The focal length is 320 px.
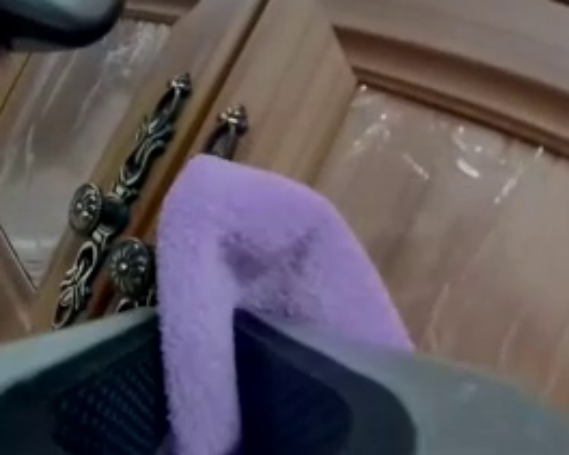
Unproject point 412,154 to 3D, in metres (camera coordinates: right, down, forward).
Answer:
(0.044, -0.023, 0.109)

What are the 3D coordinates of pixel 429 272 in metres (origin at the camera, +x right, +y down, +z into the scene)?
(0.046, 0.015, 0.106)

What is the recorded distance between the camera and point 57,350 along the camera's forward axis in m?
0.064

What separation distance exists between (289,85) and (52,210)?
15.9cm

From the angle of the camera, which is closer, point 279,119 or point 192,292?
point 192,292

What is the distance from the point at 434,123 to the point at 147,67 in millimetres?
143

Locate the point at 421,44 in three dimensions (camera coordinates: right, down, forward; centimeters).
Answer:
(5.1, -6.1, 10.3)

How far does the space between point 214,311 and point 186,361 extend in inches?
0.57

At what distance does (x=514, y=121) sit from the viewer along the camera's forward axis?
0.096 m

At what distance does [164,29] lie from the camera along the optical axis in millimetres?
148

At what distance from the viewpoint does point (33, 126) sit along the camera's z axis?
189mm

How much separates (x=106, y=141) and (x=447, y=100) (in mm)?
163

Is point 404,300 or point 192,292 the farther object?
point 404,300

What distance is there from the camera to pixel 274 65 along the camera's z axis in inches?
4.73

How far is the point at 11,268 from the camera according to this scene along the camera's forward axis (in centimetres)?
17.0

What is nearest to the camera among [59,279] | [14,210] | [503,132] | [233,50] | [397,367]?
[397,367]

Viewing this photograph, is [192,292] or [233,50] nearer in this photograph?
[192,292]

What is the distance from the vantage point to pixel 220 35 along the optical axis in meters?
0.129

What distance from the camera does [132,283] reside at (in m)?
0.111

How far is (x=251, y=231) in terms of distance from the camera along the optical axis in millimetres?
96

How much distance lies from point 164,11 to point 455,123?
15.7cm

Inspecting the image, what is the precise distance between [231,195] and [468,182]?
0.249 feet

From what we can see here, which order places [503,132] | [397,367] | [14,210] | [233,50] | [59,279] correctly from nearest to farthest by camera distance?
[397,367], [503,132], [233,50], [59,279], [14,210]
